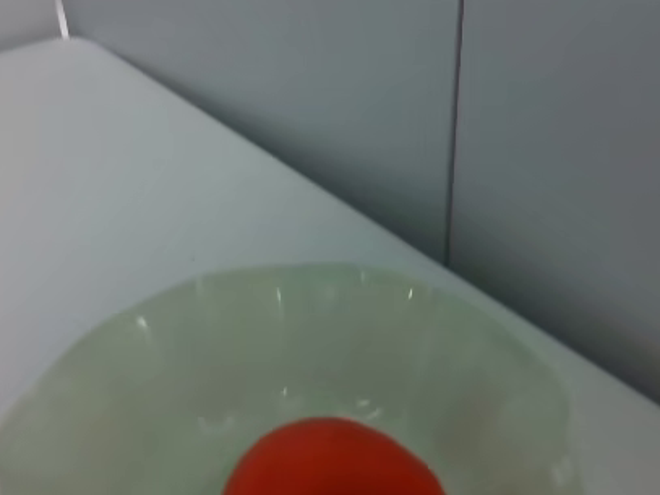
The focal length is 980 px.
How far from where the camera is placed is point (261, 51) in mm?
652

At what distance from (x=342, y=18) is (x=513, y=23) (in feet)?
0.420

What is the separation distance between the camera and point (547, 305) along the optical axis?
0.524 metres

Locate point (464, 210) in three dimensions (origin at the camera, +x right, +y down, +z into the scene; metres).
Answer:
(0.078, -0.022, 0.562)

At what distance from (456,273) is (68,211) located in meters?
0.235

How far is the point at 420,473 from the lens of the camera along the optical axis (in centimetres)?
36.0

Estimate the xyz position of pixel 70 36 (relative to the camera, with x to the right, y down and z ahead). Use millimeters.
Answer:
(-212, -174, 833)

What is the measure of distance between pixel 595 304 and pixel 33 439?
0.274 m

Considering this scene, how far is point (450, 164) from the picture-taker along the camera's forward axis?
568 millimetres

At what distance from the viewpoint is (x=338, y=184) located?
25.59 inches

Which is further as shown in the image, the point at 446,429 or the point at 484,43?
the point at 484,43

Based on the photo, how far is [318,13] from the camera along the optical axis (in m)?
0.595

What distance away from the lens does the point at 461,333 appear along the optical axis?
0.436 meters

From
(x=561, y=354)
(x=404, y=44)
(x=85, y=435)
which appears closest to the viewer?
(x=85, y=435)

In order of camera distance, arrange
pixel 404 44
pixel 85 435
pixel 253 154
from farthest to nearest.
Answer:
1. pixel 253 154
2. pixel 404 44
3. pixel 85 435

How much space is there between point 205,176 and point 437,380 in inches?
10.32

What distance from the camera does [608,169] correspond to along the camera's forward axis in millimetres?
464

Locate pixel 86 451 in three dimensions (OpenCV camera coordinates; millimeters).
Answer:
(-95, 81, 400)

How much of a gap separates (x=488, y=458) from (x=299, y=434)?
3.76 inches

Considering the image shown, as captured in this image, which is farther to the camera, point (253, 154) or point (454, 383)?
point (253, 154)

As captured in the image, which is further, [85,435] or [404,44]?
[404,44]

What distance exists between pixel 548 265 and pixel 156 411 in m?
0.217

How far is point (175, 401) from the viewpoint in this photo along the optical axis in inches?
17.21
